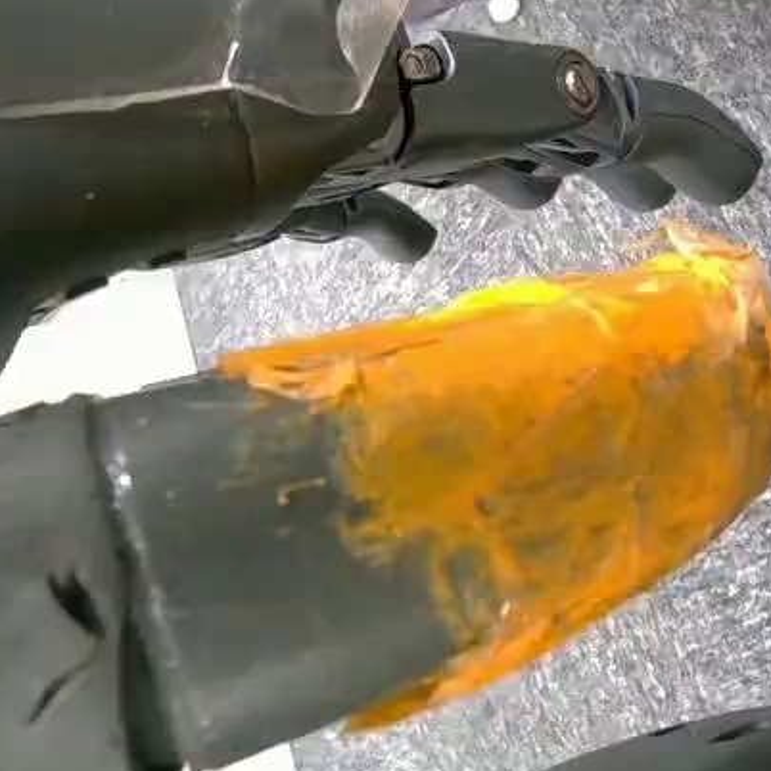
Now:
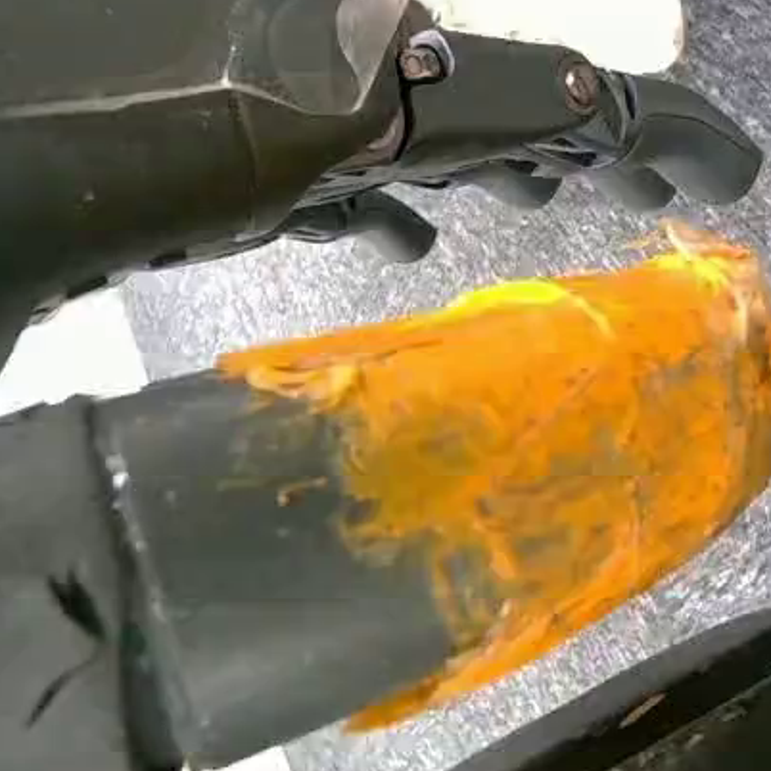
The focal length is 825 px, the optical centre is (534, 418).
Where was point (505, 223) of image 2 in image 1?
hidden
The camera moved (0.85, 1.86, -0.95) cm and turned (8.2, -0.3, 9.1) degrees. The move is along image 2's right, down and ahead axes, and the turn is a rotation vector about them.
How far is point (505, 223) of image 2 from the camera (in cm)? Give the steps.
In image 1: hidden, so can't triangulate
Depth by eye ≈ 66.7 cm
